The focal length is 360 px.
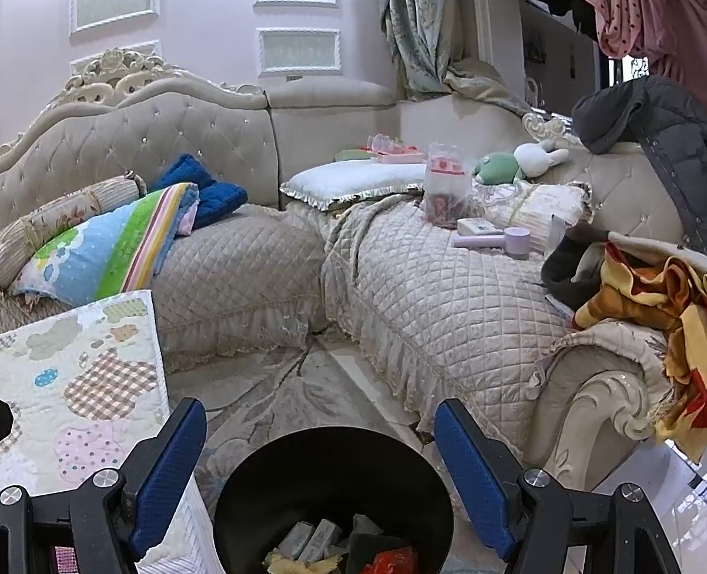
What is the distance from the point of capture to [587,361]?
18.18 inches

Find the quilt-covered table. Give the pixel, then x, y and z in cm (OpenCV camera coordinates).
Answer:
[89, 363], at (-35.6, 10.0, 39.0)

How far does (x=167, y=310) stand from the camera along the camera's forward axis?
1.015 meters

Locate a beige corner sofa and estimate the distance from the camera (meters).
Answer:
(430, 304), 0.794 meters

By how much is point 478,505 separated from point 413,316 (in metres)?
0.769

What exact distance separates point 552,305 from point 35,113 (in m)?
2.250

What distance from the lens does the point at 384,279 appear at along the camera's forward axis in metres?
0.970

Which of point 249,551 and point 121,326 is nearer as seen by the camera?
point 249,551

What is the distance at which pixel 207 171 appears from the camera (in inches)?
56.72

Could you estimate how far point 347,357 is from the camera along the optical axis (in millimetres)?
1211

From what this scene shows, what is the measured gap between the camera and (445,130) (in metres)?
1.604

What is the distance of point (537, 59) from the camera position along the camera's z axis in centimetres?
233.0

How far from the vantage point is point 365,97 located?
181.2cm

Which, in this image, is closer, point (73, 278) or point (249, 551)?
point (249, 551)

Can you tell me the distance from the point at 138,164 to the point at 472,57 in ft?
5.337

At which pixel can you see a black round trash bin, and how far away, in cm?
(248, 527), 30.4 cm

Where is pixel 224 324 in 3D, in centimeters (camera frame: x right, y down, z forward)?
(-41.8, 12.0, 112.9)

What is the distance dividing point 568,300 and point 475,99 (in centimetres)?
113.9

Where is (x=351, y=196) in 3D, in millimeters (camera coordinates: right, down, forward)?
(-5, -339, 1342)

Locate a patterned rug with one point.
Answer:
(277, 392)

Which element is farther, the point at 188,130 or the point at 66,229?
the point at 188,130
